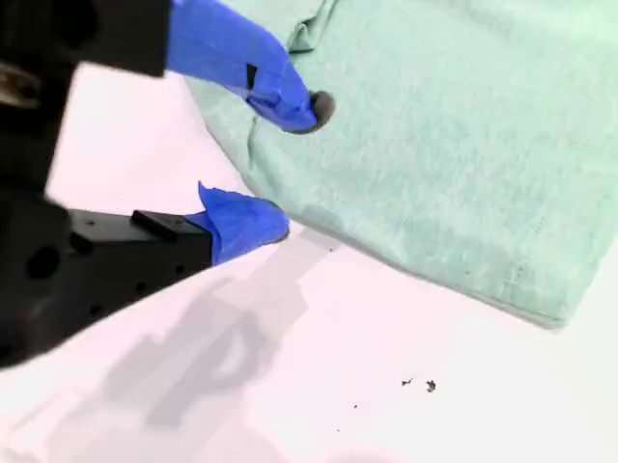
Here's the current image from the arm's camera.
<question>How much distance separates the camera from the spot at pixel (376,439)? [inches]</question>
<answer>The spot at pixel (376,439) sits 5.3 inches from the camera.</answer>
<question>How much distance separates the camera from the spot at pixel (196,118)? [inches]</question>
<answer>The spot at pixel (196,118) sits 9.2 inches from the camera.</answer>
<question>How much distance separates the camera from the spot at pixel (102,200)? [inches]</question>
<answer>The spot at pixel (102,200) sits 8.6 inches from the camera.</answer>
